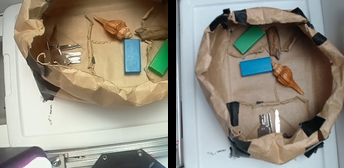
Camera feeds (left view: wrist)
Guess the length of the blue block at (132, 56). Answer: 2.5 inches
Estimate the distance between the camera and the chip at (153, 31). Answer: 11.4 inches
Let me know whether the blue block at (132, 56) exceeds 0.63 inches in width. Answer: yes
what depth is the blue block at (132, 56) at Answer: 11.4 inches
